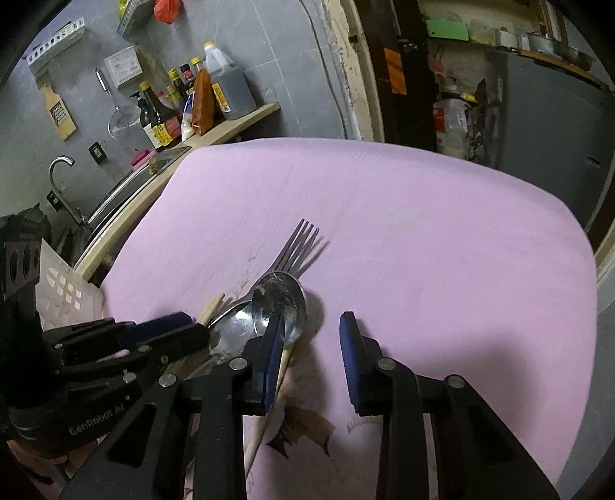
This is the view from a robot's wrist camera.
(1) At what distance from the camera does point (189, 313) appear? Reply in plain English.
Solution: About 16.6 cm from the camera.
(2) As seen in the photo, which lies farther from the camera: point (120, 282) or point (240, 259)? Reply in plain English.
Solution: Point (120, 282) is the more distant one.
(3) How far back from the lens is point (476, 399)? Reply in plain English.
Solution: 5.4 cm.
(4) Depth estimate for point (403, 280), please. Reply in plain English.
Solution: The depth is 13.2 cm.
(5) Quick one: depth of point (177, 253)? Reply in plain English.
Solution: I'd say 20.9 cm.
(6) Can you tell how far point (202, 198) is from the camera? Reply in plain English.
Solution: It's 23.3 cm away.
